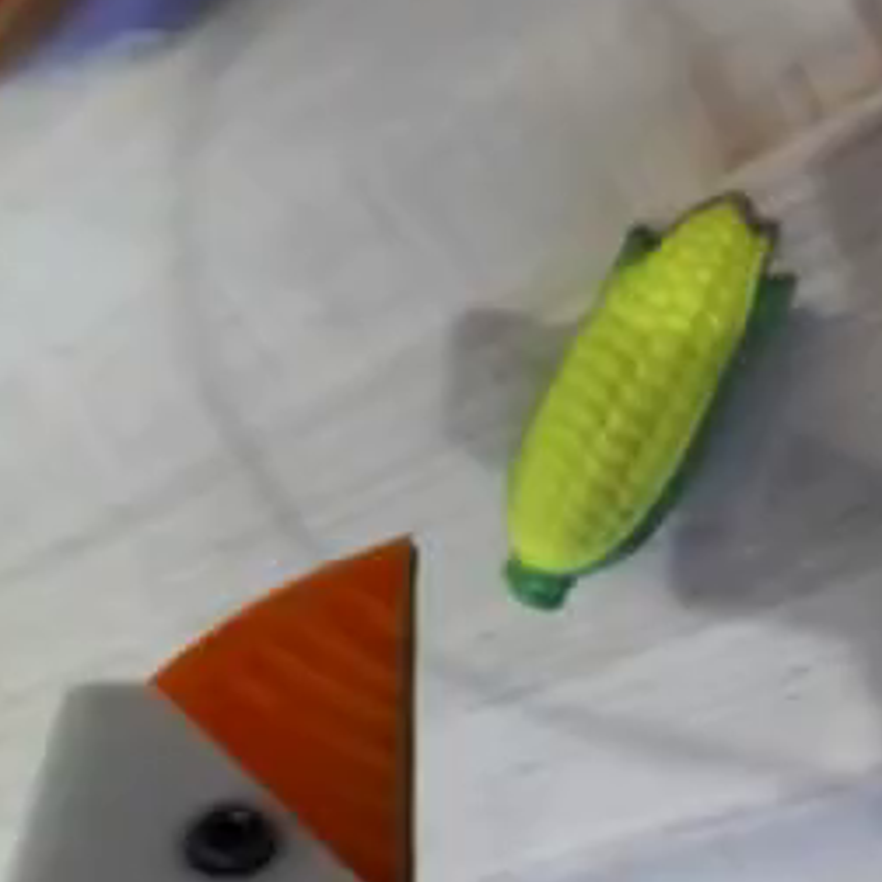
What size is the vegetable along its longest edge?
Approx. 9.5 cm
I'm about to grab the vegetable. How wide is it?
Approx. 3.3 cm
